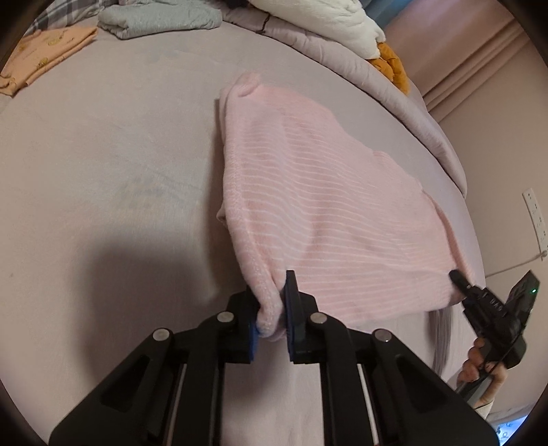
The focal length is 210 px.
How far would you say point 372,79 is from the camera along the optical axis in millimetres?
439

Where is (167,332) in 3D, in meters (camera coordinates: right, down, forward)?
(-0.041, 0.041, 0.065)

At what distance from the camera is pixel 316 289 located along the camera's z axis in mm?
142

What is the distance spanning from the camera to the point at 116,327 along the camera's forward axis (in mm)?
81

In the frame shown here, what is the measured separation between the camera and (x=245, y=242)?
109 millimetres

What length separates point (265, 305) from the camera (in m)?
0.09

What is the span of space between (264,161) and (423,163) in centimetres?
55.4

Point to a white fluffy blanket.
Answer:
(325, 21)

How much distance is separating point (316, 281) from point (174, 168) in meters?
0.13

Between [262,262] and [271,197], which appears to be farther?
[271,197]

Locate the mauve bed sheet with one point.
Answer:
[102, 154]

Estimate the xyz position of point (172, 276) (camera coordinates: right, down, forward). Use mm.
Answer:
(-60, 30, 110)

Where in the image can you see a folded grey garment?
(161,16)

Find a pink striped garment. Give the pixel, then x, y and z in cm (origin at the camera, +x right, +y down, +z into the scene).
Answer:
(325,205), at (4.3, -1.6, 17.6)

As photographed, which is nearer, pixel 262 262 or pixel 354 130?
pixel 262 262

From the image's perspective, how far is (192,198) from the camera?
5.35 inches

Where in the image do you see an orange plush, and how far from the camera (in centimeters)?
(393, 65), 52.7 centimeters

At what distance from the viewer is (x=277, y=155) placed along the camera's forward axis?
0.17m

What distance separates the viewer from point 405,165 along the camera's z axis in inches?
14.60

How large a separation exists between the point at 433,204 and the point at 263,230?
352mm

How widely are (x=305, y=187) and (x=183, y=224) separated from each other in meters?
0.10
